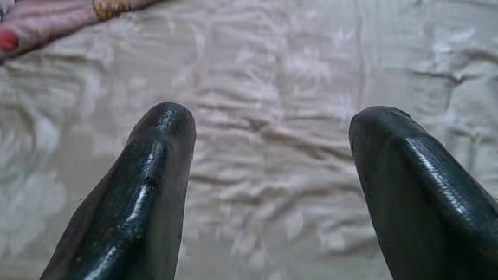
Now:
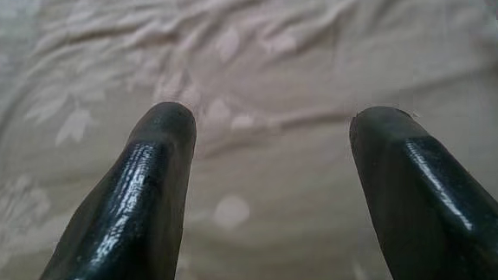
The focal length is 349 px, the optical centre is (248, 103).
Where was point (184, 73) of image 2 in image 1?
[257, 239]
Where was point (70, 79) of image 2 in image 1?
hidden
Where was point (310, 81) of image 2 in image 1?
out of view
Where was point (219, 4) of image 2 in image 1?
[296, 183]
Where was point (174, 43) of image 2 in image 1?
[255, 208]
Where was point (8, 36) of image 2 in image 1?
hidden
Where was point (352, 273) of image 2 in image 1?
out of view
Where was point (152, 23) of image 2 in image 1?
[244, 183]
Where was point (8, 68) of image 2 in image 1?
hidden
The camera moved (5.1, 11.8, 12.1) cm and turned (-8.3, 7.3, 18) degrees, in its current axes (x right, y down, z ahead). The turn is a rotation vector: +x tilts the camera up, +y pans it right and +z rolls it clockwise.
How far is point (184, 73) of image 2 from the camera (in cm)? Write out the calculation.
In image 1: (257, 239)
Lens distortion: small
Corrected for the turn = (257, 239) rotated by (8.3, -7.3, -18) degrees = (246, 182)
Parallax in y = 182 - 73 = 109 px
Pixels from centre = 182 - 103 = 79 px
Depth = (focal length * move down - pixels from centre * move ahead) / parallax = (349 * 11.8 - 79 * 12.1) / 109 = (4118.2 - 955.9) / 109 = 3162.3 / 109 = 29.0 cm
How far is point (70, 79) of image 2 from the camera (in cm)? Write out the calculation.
In image 1: hidden, so can't triangulate
Estimated depth ≈ 29.6 cm
